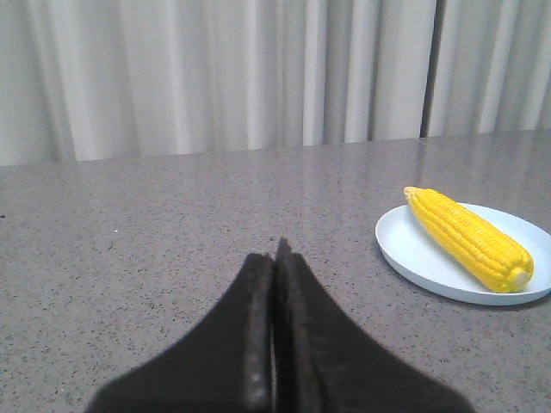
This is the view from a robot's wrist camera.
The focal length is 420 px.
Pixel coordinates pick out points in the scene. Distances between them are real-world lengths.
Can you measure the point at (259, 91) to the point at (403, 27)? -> About 28.9 cm
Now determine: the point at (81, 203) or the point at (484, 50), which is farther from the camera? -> The point at (484, 50)
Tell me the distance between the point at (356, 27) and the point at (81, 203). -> About 54.6 cm
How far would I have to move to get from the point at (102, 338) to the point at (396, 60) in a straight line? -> About 69.2 cm
